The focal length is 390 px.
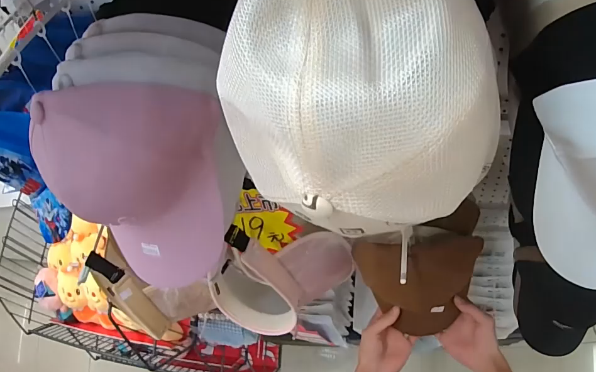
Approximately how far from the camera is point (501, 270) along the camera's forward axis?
731 mm

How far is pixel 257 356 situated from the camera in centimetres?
152.7

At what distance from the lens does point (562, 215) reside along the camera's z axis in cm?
25.8

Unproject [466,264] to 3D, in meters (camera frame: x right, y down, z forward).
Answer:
(0.245, 0.114, 0.519)

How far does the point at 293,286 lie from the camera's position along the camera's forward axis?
0.562 metres

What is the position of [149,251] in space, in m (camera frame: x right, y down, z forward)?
(-0.152, 0.060, 0.365)

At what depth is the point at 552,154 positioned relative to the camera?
25.0 cm

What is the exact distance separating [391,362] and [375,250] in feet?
0.718

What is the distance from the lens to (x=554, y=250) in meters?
0.274

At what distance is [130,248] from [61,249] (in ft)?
2.912

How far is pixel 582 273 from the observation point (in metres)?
0.257

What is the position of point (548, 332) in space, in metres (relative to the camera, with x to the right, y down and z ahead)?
(0.403, 0.239, 0.502)

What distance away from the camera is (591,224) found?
0.240m

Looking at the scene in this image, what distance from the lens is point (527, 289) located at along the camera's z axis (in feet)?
1.711
